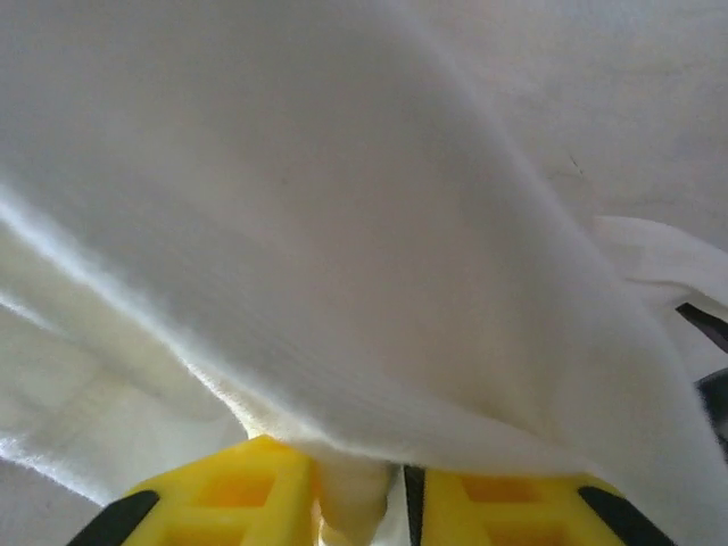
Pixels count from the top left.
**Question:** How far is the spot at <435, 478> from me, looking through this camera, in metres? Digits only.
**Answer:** 0.067

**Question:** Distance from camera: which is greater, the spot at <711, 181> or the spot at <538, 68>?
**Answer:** spot at <538, 68>

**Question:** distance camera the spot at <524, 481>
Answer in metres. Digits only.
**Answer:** 0.066

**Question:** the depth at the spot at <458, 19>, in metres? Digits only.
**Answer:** 0.424

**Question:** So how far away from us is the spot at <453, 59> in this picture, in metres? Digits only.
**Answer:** 0.397

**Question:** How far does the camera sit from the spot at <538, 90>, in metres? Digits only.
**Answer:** 0.362

